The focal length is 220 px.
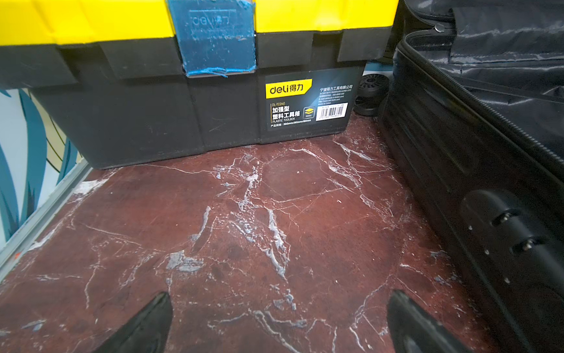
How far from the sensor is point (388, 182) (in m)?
0.261

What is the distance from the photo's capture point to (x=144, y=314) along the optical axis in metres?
0.077

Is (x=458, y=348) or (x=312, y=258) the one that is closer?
(x=458, y=348)

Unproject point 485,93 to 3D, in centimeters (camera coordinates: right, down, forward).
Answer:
(28.5, -10.9, 30.8)

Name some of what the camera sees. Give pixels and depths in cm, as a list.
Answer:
- zipper track (518, 132): 13.3 cm

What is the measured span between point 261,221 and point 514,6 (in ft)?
1.347

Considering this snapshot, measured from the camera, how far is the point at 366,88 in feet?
1.112

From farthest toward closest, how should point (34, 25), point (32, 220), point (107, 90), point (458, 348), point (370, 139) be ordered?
point (370, 139) > point (32, 220) > point (107, 90) > point (34, 25) > point (458, 348)

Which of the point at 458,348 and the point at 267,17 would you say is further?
the point at 267,17

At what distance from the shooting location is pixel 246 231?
8.30 inches

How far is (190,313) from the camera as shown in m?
0.163

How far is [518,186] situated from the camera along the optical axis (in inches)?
5.32

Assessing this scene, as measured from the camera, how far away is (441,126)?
194 mm

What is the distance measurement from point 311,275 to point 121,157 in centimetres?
24.2

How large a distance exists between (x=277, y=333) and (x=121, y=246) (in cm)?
15.5

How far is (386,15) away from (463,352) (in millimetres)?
244

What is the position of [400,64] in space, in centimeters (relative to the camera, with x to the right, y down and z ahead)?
(13.2, -11.8, 24.5)

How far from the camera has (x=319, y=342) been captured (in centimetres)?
15.5
